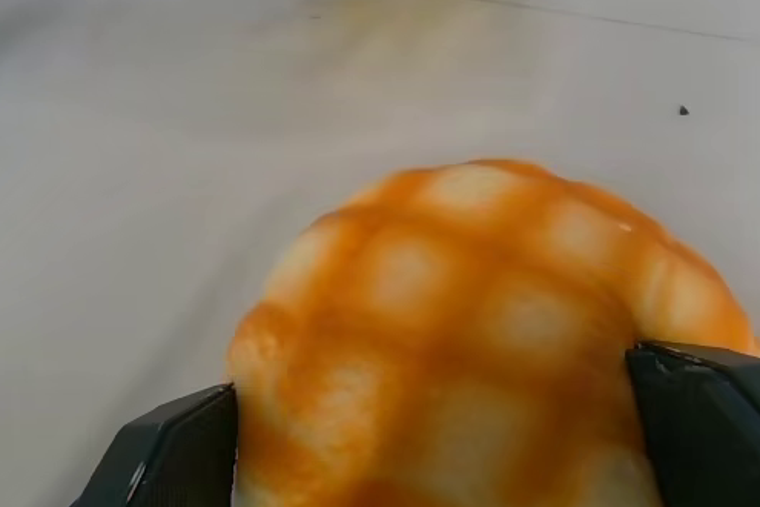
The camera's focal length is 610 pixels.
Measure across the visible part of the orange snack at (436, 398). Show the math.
True size ≈ 6.7 cm
Edge pixels: (228, 347), (644, 450)
Apparent size = sqrt((644 - 228)^2 + (450 - 347)^2) = 429 px
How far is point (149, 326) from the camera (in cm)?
13.3
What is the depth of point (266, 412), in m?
0.090
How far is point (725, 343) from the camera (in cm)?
9.4
